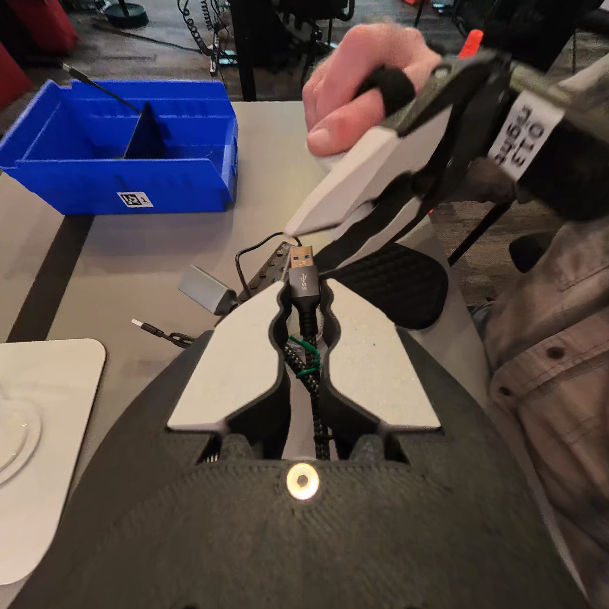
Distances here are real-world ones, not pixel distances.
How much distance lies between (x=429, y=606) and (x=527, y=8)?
9.315 ft

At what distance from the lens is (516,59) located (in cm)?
179.9

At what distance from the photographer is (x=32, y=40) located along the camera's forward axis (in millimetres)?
2118

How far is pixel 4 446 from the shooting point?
26.5 centimetres

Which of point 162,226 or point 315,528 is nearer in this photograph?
point 315,528

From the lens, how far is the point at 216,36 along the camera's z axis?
2.34 metres

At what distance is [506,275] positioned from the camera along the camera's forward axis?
4.322 ft

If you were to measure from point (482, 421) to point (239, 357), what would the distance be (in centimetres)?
6.8

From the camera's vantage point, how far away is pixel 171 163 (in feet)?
1.12

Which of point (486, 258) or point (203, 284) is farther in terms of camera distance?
point (486, 258)

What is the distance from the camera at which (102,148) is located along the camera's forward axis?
0.50 meters

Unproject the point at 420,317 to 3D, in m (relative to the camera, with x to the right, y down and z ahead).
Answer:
(0.155, 0.018, 0.342)

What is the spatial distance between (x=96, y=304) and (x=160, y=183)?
0.19 metres

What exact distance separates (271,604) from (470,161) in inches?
9.10

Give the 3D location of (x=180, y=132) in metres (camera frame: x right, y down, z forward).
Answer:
(-0.238, -0.332, 0.493)

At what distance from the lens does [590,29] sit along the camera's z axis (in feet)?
1.44

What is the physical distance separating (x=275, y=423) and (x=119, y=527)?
0.132 feet

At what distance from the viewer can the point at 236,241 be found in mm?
411

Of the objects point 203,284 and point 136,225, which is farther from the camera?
point 136,225

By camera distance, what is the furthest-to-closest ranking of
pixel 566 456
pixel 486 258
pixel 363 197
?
pixel 486 258 > pixel 566 456 > pixel 363 197

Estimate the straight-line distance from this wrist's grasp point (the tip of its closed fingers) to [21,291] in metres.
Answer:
0.45

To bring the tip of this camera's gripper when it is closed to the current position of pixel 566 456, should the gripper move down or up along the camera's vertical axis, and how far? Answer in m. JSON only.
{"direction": "down", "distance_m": 0.158}

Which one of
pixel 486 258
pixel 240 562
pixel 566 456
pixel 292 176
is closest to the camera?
pixel 240 562

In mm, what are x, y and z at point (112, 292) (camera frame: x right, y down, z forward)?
(-272, -16, 361)

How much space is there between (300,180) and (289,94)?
2.14 m

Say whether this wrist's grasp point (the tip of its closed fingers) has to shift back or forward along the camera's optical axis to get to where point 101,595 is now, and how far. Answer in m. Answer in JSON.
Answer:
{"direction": "back", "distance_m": 0.106}

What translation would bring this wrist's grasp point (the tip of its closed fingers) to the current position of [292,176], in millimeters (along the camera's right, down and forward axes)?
(-23, -233, 345)
